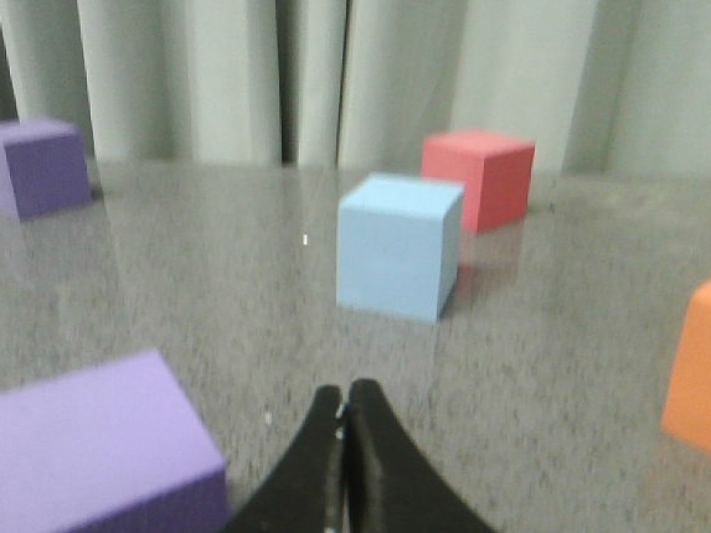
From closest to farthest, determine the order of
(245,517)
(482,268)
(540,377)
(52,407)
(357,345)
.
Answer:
(245,517) → (52,407) → (540,377) → (357,345) → (482,268)

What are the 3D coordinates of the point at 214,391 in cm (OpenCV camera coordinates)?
(-6.5, 5.7, 27.9)

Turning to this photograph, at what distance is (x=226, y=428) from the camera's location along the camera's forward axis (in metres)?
0.256

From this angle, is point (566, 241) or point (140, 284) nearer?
point (140, 284)

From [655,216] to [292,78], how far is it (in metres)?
0.357

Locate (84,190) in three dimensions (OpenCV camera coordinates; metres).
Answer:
(-0.222, -0.063, 0.501)

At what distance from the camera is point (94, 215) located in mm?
483

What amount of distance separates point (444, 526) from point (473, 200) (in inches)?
15.95

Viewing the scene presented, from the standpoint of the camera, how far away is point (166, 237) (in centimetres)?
44.6

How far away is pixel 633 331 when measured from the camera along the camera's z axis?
1.099 ft

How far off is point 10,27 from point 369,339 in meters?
0.522

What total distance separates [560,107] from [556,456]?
43.8 cm

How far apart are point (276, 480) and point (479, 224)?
401 millimetres

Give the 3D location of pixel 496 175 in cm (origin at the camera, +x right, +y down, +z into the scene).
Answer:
(10.5, -6.8, 45.7)

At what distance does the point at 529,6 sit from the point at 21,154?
455 mm

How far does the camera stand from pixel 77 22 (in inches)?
24.91

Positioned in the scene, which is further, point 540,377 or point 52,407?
point 540,377

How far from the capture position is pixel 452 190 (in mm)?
361

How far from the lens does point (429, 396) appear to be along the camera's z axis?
0.278 m

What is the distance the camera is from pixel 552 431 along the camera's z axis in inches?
10.14

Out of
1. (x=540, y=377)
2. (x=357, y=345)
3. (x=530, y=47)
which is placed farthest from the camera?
(x=530, y=47)

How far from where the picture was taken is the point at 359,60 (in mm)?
583

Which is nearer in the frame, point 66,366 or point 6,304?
point 66,366
